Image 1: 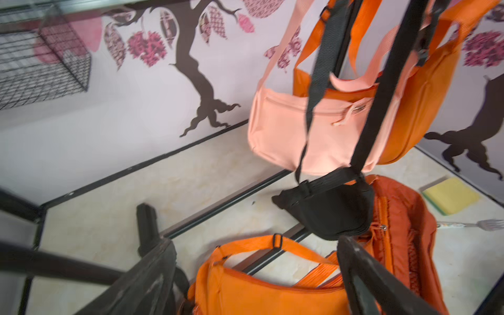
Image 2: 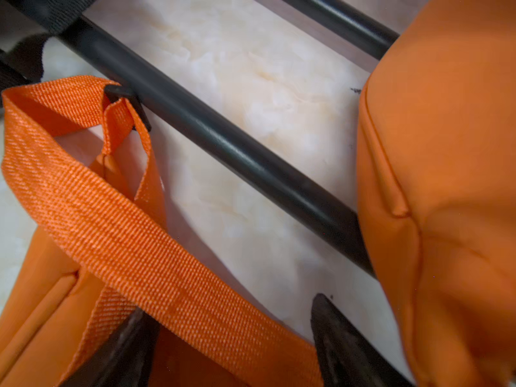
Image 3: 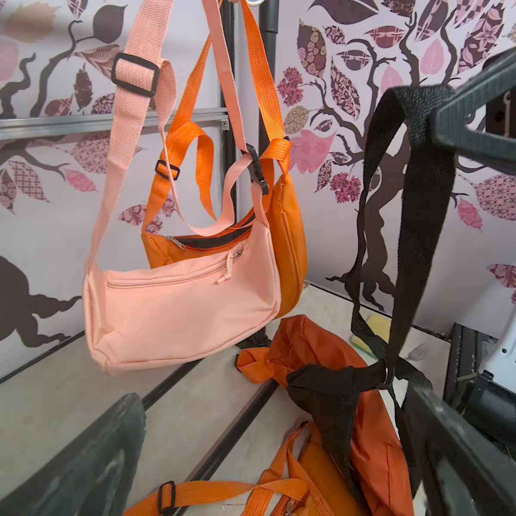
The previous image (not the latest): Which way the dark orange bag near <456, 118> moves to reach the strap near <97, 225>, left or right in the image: left.
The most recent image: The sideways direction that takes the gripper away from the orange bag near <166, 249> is right.
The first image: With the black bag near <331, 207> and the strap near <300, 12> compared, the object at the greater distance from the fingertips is the black bag.
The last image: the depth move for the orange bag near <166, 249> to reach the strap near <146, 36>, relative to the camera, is closer
